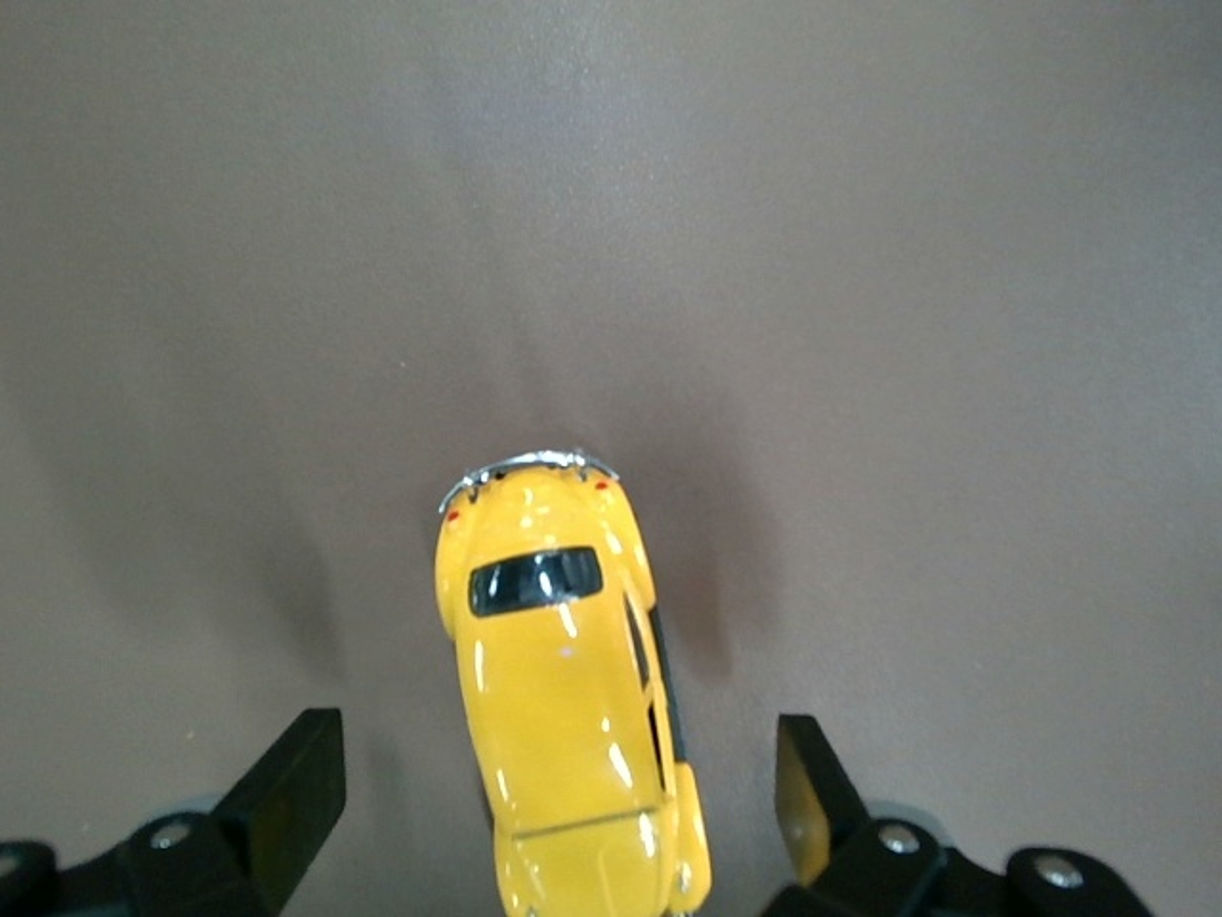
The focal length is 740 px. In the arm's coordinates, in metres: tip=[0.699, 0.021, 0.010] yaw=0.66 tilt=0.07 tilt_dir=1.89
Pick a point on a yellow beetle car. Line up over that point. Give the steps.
Yellow beetle car: at (568, 694)
Spot straight below the gripper: (566, 730)
Gap right in the image ≈ 0.001 m
Gap up in the image ≈ 0.016 m
Image right, in the arm's axes = (cos(yaw), sin(yaw)) = (cos(0.66), sin(0.66)) = (0.790, 0.613)
Image up, in the arm's axes = (-sin(yaw), cos(yaw)) = (-0.613, 0.790)
Move = gap right × image right + gap up × image up = 0.001 × (0.790, 0.613) + 0.016 × (-0.613, 0.790) = (-0.009, 0.013) m
Goal = tip + move = (0.699, 0.021) + (-0.009, 0.013) = (0.690, 0.034) m
Length of the move = √((-0.009)² + 0.013²) = 0.016 m
Lined up already (within 0.02 m)? 0.016 < 0.02, so yes
